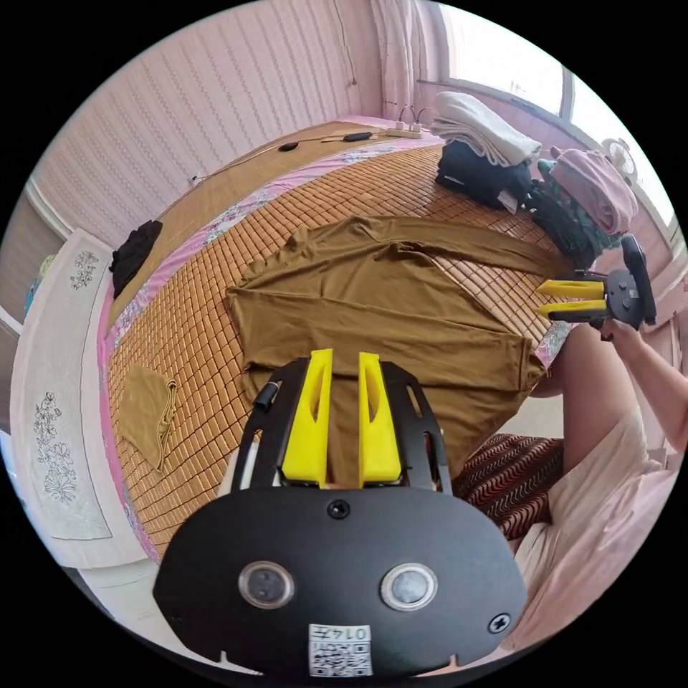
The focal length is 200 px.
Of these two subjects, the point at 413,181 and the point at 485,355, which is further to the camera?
the point at 413,181

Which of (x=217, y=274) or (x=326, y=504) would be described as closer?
(x=326, y=504)

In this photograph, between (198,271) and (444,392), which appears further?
(198,271)

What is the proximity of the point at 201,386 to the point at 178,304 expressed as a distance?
0.33 metres

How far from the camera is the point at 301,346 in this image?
398 millimetres

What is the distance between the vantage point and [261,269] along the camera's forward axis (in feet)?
1.61

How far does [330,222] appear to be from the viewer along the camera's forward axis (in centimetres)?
52.0

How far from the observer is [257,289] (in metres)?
0.47

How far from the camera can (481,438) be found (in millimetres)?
304

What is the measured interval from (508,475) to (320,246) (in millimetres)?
828

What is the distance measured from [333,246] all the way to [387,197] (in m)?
0.28

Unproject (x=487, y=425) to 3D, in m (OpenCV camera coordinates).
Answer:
(0.261, 0.138, 0.304)

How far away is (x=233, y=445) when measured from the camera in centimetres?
35.3

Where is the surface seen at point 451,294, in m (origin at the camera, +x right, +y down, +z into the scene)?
(0.223, -0.119, 0.388)

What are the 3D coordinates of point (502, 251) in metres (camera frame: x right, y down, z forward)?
(0.420, -0.268, 0.406)

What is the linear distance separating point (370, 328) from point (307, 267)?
8.97 inches

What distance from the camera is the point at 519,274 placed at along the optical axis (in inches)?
15.12

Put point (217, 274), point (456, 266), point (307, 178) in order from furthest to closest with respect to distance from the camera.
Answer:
1. point (307, 178)
2. point (217, 274)
3. point (456, 266)

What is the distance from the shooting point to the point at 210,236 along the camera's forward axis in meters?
0.62

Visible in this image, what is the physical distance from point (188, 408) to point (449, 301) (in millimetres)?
663

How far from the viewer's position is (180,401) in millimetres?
409

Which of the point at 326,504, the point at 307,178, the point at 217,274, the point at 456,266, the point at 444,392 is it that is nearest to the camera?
the point at 326,504

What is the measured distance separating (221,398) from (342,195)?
70.4 cm
